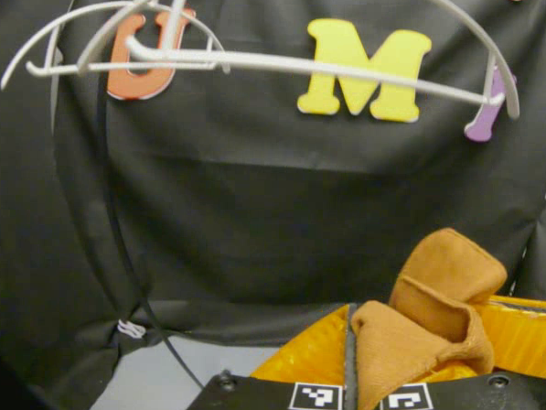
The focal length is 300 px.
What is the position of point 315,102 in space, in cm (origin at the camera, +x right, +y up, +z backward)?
(9.5, 28.2, -67.1)

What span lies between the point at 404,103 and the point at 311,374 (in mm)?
739

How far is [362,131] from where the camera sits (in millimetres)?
694

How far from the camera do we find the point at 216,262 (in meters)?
0.91

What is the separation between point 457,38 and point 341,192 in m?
0.59

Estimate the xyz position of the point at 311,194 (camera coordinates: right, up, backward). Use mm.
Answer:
(103, 32, -784)

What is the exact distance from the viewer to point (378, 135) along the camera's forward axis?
69.6cm

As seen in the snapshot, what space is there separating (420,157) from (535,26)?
2.097 ft

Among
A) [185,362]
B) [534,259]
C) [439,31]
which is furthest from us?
[185,362]

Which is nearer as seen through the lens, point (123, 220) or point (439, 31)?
point (439, 31)

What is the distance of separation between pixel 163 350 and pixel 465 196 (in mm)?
1284

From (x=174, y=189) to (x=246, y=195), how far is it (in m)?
0.21

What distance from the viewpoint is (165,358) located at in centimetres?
95.6

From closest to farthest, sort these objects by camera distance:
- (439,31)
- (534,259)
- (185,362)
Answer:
(439,31) → (534,259) → (185,362)

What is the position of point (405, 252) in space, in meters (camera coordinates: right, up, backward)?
(0.413, -0.180, -0.855)

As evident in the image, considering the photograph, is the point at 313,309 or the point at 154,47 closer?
the point at 154,47

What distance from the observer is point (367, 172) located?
74.4cm

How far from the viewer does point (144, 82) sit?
0.68 m

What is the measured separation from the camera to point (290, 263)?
2.933 feet

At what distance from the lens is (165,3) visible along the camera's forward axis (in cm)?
59.6

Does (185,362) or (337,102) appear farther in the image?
(185,362)

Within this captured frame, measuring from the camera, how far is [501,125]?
627 millimetres

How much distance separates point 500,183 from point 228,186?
81.4 cm
